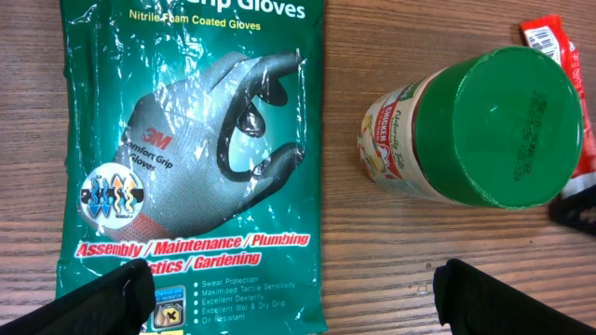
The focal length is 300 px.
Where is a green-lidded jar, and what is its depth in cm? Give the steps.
Pixel: (470, 135)
Endpoints: (470, 60), (470, 205)
Size in the image = 205 - 60 = 145 px
Real size ≈ 5.8 cm
Distance = focal length * real size / size in the image = 300 * 5.8 / 145 = 12.0 cm
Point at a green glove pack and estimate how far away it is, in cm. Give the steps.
Pixel: (193, 73)
Endpoints: (66, 167), (320, 167)
Size in the image = 320 - 66 = 254 px
Real size ≈ 13.0 cm
Distance = focal length * real size / size in the image = 300 * 13.0 / 254 = 15.4 cm
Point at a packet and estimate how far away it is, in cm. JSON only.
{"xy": [547, 38], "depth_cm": 22.1}
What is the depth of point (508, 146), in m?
0.12
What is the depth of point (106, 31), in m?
0.14
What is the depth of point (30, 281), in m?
0.15
